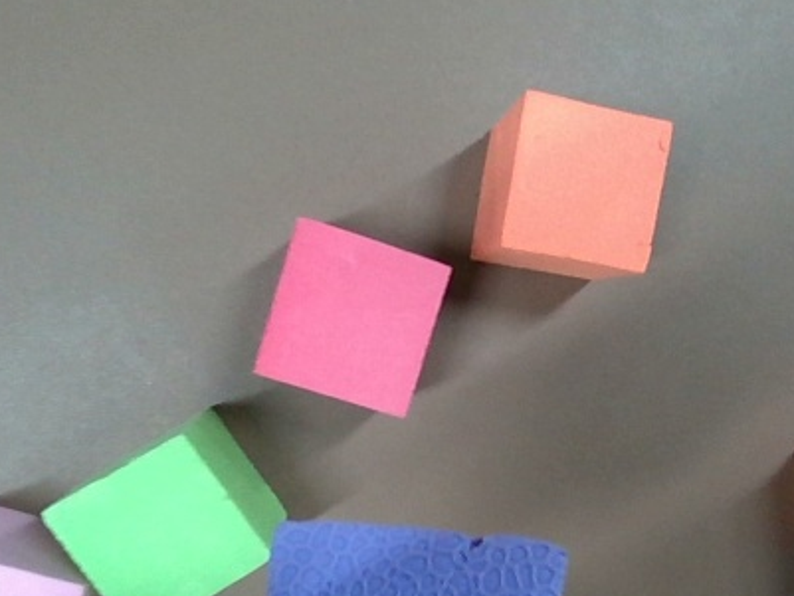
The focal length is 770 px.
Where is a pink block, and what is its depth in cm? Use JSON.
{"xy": [349, 327], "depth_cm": 28.6}
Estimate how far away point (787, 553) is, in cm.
39.1
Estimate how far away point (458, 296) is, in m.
0.351
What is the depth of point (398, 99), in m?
0.338
